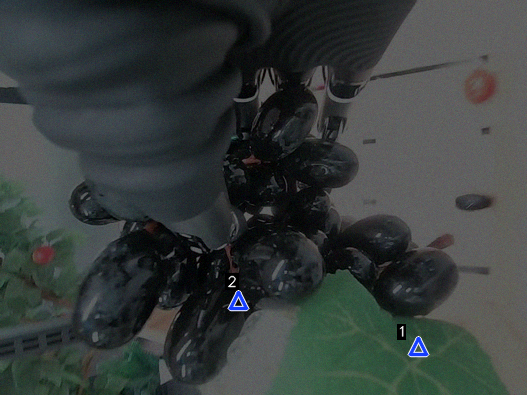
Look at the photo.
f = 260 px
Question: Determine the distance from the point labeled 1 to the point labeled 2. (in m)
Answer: 0.052 m

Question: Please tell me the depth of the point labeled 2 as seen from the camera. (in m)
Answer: 0.087 m

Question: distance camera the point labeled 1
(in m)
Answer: 0.068 m

